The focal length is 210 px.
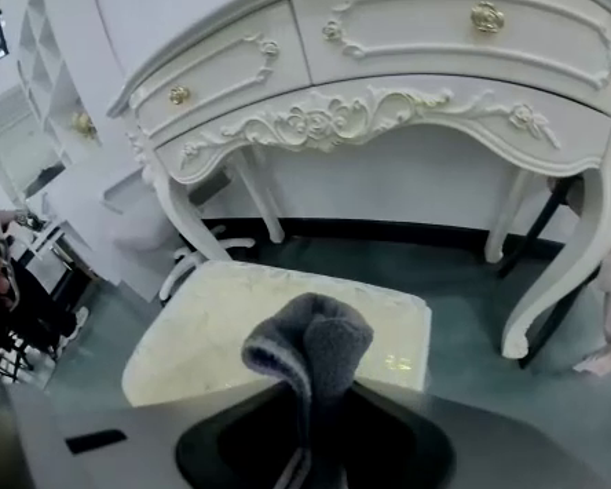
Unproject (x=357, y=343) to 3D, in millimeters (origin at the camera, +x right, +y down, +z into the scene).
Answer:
(22, 43, 82)

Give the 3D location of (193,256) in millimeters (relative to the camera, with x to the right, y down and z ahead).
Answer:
(-530, 47, 925)

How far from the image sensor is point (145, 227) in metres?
0.588

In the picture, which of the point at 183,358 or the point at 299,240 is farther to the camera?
the point at 299,240

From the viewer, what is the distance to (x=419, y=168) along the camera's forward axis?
63.1 cm

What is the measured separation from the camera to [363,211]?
0.830 m

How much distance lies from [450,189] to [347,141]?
0.558 metres

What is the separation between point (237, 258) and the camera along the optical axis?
104.5 centimetres

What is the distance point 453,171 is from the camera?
0.581 metres

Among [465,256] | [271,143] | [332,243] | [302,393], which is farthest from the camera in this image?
[332,243]

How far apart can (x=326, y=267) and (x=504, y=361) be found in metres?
0.715

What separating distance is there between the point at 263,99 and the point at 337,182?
54.5cm

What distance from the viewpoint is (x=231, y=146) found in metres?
0.343

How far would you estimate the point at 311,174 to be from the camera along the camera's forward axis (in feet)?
2.675

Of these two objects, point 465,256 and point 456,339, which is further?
point 465,256

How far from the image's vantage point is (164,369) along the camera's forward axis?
0.629 feet

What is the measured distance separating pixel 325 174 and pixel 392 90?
23.26 inches

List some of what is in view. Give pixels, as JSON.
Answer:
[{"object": "white carved dressing table", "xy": [424, 54]}]
